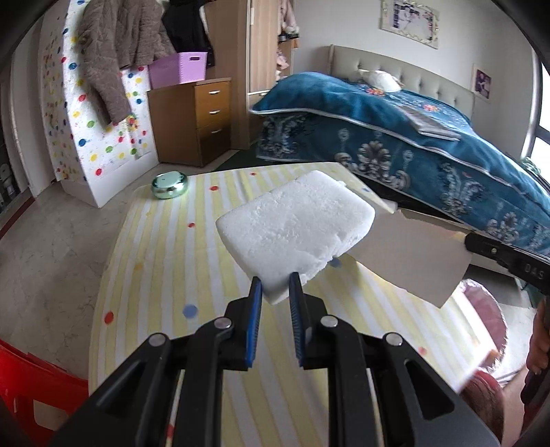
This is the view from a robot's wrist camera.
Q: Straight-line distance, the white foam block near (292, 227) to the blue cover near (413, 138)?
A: roughly 19.0 inches
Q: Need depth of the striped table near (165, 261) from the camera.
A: roughly 8.7 inches
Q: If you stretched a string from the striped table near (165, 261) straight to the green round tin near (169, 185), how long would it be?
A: roughly 5.9 inches
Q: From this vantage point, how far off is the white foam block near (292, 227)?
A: roughly 5.4 inches
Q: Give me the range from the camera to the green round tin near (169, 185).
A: roughly 12.2 inches
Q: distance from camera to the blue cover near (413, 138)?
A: roughly 15.9 inches
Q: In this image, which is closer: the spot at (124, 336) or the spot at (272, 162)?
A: the spot at (124, 336)
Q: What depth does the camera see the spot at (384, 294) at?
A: roughly 7.8 inches
